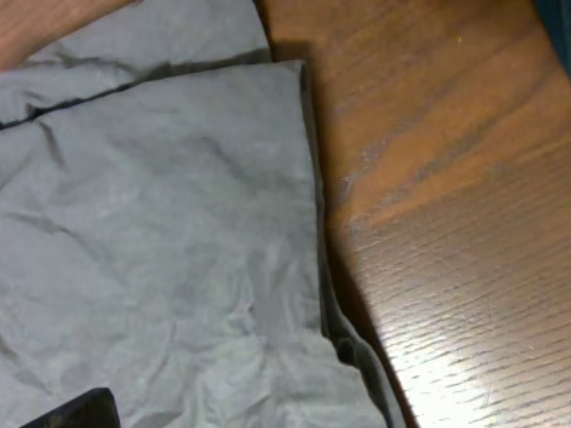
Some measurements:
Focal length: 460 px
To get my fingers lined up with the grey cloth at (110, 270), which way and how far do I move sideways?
Relative to the jaws, the side-to-side position of the grey cloth at (110, 270) is 5.5 inches to the left.
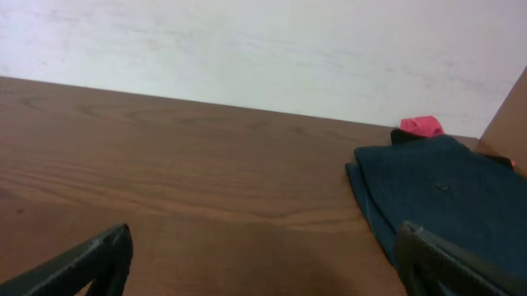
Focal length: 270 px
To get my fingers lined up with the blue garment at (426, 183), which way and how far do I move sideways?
Relative to the jaws, the side-to-side position of the blue garment at (426, 183) is 9.1 inches to the right.
